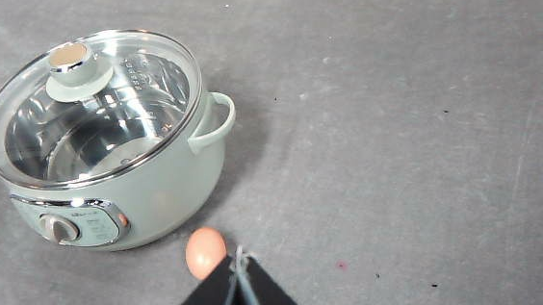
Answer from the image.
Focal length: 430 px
[request] I want to know how far the lid at <94, 107> is from the egg at <206, 248>.
[reply] I'd say 24.1 centimeters.
[request] Is the pot small enough across to fit a 40 centimeters opening?
[reply] yes
